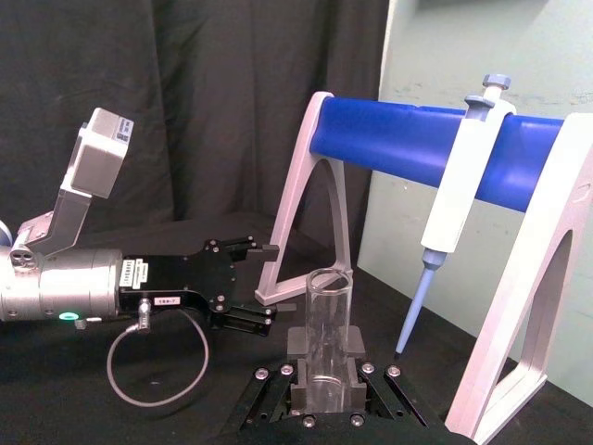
Please compute the straight-line distance between the test tube seen at [326, 320] and the spot at [182, 97].
Answer: roughly 647 mm
Find the distance between the test tube seen at [326, 320] and the camera.
Answer: That's 136 mm.
I want the one farther from the camera, the spot at [182, 97] or the spot at [372, 402].
Answer: The farther one is the spot at [182, 97].
Distance of the spot at [219, 397] from the lens?
Answer: Its depth is about 346 mm.
